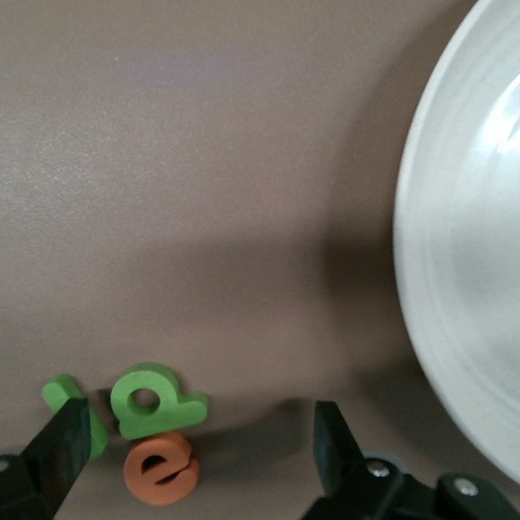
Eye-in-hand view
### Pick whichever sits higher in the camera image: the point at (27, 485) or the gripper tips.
The gripper tips.

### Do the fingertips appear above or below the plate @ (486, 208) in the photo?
Below.

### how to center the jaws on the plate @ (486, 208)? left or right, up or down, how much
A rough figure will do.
Right: 4 inches / up: 3 inches.

